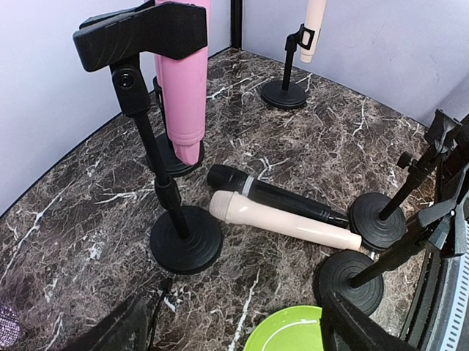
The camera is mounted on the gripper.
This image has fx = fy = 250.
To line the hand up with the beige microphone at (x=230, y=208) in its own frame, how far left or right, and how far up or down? left by 1 mm; down by 94 mm
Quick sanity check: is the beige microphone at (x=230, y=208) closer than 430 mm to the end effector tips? yes
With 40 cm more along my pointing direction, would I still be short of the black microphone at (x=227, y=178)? no
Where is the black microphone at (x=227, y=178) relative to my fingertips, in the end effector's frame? left by 6 mm; down by 73 mm; forward by 290 mm
